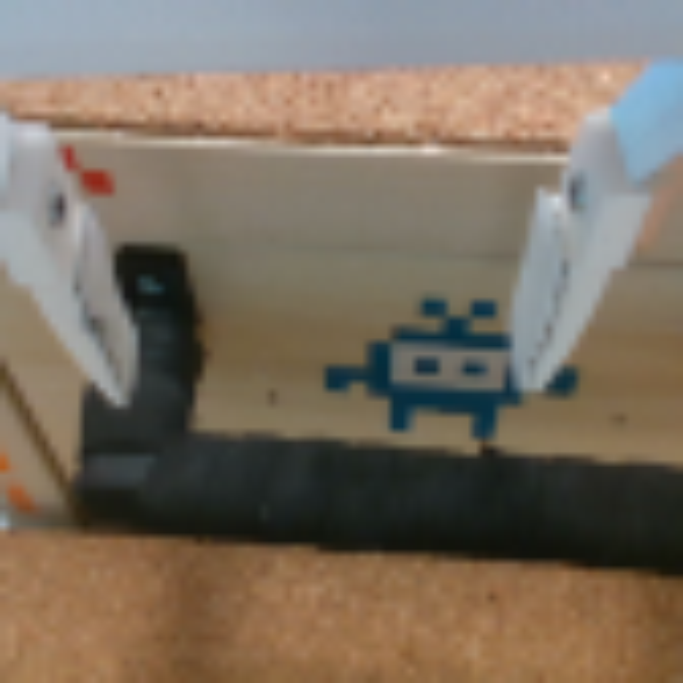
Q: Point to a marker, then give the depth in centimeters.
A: I can't spot any marker.
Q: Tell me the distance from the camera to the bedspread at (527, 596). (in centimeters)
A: No bedspread in view, so I can't say.
Q: Find the distance between the spot at (589, 500) and the camera. (in centimeters)
A: roughly 23 cm
Q: Locate a pale wooden panel and estimate the distance from the camera (centimeters).
A: (329, 247), 26 cm
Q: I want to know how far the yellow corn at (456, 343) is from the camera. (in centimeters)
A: This photo doesn't show any yellow corn.
